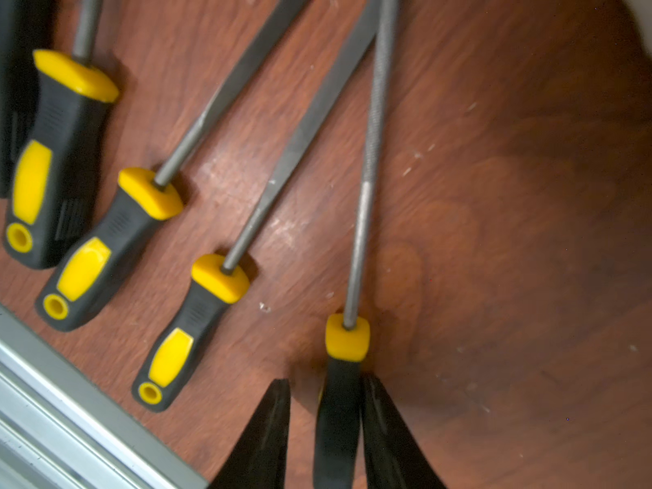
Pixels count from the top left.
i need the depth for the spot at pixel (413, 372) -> roughly 0.090 m
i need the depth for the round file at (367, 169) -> roughly 0.069 m
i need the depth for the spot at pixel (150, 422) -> roughly 0.119 m
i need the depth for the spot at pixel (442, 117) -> roughly 0.067 m
